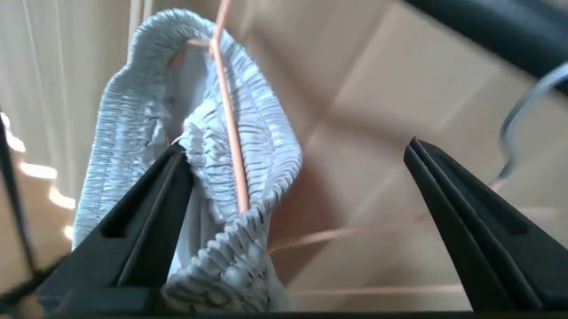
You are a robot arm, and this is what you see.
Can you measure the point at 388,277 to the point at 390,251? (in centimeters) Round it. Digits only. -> 4
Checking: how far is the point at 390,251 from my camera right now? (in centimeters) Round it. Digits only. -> 34
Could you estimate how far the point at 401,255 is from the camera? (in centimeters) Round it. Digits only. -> 34
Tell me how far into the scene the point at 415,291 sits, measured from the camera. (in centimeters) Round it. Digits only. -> 34
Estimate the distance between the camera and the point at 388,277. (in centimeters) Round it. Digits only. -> 36
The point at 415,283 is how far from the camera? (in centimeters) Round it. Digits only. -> 34
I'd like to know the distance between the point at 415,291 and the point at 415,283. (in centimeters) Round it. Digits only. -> 1
